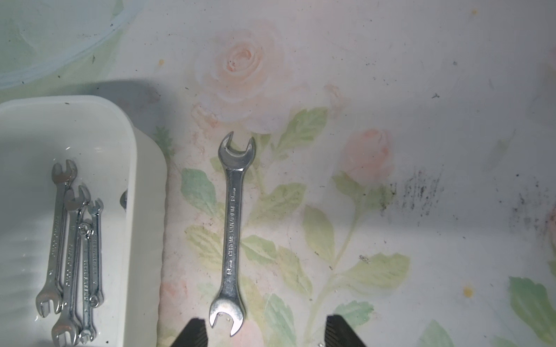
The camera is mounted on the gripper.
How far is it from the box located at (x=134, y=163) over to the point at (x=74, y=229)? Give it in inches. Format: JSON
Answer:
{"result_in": 5.4}
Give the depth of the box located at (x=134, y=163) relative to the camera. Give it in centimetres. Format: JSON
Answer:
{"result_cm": 16.8}
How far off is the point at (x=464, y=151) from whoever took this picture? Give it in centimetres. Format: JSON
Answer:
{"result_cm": 21.7}
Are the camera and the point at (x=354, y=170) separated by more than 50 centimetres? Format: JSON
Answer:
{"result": false}
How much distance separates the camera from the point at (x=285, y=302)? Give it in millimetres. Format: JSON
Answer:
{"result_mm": 206}
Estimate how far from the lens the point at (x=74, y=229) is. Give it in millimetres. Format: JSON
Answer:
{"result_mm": 227}
